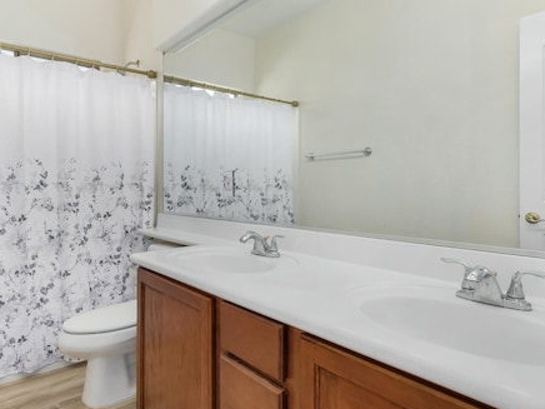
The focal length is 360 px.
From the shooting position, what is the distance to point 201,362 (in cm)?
111

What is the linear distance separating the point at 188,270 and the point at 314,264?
1.45 feet

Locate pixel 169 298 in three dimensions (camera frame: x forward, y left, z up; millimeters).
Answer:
(1259, 371, -330)

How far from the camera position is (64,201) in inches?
79.2

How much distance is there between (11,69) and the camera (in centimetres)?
182

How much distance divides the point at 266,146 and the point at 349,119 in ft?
1.58

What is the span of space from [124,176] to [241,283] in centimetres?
152

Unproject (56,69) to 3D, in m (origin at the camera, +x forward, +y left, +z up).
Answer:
(1.95, 1.27, 0.79)

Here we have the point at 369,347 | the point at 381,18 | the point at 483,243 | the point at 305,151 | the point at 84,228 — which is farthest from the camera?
the point at 84,228

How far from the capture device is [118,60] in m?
2.69

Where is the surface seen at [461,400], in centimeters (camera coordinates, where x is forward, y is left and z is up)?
(58, -28, -29)

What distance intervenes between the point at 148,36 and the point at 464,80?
6.90 feet

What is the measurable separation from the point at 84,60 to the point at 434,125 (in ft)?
6.46

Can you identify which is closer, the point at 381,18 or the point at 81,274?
the point at 381,18

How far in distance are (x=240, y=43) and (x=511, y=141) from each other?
131cm

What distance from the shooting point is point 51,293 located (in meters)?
2.01

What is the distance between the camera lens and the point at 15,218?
1865 mm

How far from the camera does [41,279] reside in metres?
1.98

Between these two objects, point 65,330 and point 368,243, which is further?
point 65,330

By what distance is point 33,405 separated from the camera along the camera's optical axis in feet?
5.77

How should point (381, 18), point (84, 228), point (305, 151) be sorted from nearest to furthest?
point (381, 18) → point (305, 151) → point (84, 228)

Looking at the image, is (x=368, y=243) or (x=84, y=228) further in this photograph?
(x=84, y=228)

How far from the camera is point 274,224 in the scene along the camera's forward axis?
165 centimetres
